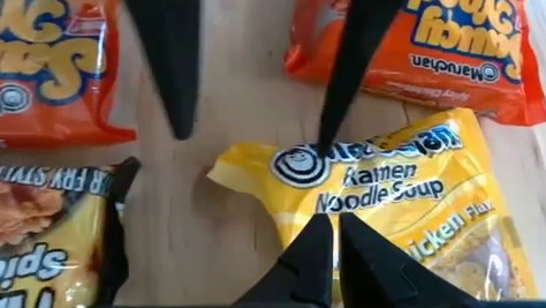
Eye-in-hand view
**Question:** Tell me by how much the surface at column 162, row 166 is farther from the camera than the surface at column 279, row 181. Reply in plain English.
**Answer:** Roughly 1.8 inches.

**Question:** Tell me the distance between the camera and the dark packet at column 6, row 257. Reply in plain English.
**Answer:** 5.0 inches or so.

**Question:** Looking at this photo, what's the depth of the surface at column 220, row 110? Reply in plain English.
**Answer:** Approximately 7.7 inches.

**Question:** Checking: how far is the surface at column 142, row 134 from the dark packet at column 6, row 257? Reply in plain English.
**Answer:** Roughly 3.0 inches.

